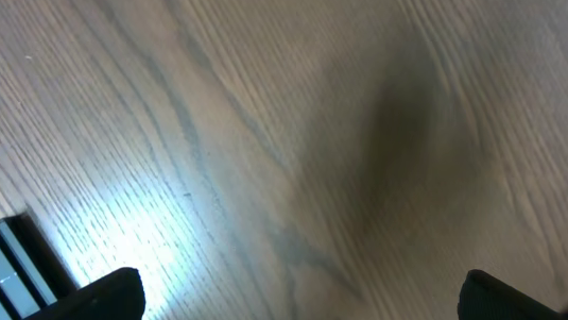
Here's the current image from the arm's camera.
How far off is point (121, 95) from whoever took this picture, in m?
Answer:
About 0.303 meters
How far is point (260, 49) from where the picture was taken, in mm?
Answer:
About 319 millimeters
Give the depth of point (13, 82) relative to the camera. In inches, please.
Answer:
About 11.6 inches
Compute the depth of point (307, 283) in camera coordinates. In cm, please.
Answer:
About 31.2 centimeters
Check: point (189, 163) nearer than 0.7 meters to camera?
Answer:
Yep
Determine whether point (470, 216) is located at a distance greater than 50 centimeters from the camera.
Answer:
Nope
